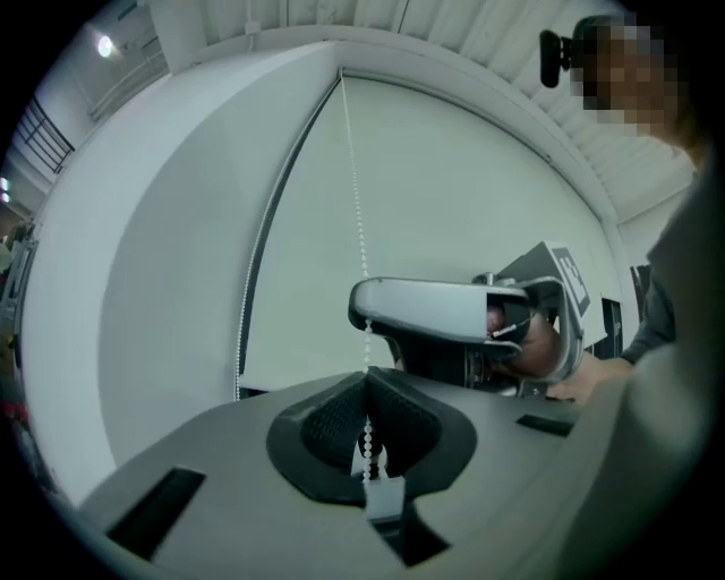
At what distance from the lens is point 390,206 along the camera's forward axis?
337mm

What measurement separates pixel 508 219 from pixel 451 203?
0.21m

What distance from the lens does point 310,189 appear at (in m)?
0.33

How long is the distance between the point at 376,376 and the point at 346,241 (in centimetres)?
25.9

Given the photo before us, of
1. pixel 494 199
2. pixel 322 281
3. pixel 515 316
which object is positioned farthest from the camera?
pixel 494 199

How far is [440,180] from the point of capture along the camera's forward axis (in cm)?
38.1

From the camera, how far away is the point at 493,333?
8.8cm

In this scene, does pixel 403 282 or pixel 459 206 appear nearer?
pixel 403 282

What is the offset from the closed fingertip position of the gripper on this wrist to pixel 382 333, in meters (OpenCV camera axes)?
(0.006, -0.021, 0.009)

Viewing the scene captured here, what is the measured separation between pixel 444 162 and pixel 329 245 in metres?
0.43

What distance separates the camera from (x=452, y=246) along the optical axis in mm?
334

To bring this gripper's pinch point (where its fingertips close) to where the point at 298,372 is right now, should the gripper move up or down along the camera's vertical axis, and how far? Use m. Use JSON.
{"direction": "down", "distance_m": 0.080}

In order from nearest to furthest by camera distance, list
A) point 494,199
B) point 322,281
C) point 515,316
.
point 515,316 → point 322,281 → point 494,199

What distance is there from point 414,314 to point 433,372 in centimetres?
6.7

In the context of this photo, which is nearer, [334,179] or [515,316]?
[515,316]

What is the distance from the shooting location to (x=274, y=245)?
0.955 feet

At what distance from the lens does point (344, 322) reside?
0.895 feet

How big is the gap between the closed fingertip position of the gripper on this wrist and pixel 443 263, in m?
0.28

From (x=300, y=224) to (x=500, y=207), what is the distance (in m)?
0.55

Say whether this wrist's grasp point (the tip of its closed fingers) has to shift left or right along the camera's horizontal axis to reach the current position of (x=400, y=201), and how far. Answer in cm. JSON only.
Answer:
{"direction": "right", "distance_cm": 7.4}

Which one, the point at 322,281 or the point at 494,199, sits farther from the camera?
the point at 494,199

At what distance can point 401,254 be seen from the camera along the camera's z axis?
314 millimetres

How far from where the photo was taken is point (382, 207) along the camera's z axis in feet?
1.10

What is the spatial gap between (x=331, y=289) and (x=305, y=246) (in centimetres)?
9.5

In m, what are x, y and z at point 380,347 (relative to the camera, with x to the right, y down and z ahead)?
(0.028, 0.095, 0.265)

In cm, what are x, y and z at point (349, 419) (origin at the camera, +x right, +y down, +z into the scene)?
(-0.7, 7.1, 7.8)

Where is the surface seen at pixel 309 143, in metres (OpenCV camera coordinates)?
(-0.139, -0.383, 0.360)
